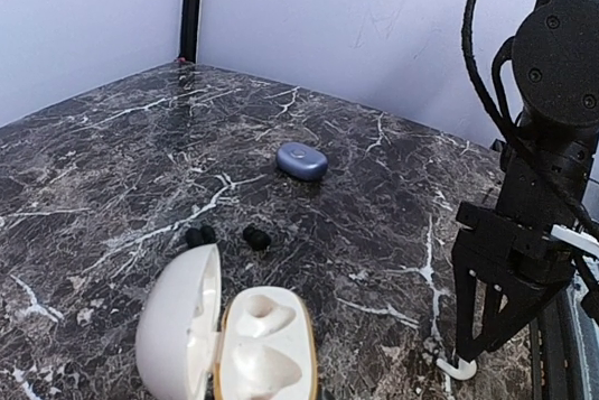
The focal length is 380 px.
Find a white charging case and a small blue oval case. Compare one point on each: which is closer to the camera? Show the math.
White charging case: at (260, 359), depth ≈ 8.3 cm
Small blue oval case: at (305, 163), depth ≈ 42.6 cm
Depths: 8.3 < 42.6
Closer to the camera: white charging case
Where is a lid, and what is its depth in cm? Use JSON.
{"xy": [175, 342], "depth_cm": 6.9}
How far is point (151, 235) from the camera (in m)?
0.33
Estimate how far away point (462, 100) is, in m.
0.66
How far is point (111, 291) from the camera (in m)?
0.27
